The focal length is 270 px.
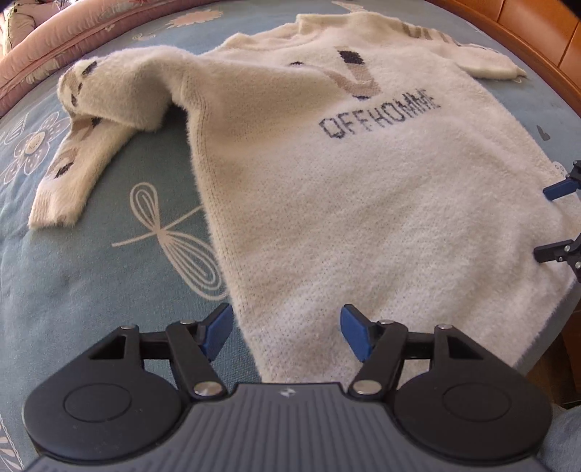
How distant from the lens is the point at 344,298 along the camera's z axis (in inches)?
6.80

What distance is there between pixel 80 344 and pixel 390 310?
24.4 cm

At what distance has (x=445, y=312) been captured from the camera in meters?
0.166

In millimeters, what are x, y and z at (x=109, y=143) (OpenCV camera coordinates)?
(-191, -109, 230)

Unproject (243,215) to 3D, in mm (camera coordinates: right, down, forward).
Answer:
(-32, -22, 196)

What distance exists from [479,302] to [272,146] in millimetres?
218

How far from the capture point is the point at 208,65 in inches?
8.36

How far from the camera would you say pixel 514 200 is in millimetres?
205

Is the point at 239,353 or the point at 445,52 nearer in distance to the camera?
the point at 239,353

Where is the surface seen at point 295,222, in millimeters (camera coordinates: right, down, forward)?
(6, -17, 197)

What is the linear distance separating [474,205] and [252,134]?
21.6 cm

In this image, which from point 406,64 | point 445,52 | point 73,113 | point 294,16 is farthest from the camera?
point 294,16

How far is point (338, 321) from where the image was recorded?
0.167 meters

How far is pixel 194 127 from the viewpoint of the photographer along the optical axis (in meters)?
0.196

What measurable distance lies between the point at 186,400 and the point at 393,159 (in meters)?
0.236

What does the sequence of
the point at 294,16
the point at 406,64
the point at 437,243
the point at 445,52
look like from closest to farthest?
1. the point at 437,243
2. the point at 406,64
3. the point at 445,52
4. the point at 294,16

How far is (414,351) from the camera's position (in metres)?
0.085

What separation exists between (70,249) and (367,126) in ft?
1.035

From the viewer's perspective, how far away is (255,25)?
0.399 m

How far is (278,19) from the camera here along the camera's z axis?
0.411 metres

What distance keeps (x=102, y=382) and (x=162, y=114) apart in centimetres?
26.7

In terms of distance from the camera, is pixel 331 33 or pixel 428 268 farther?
pixel 331 33

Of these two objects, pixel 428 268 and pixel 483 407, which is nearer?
pixel 483 407
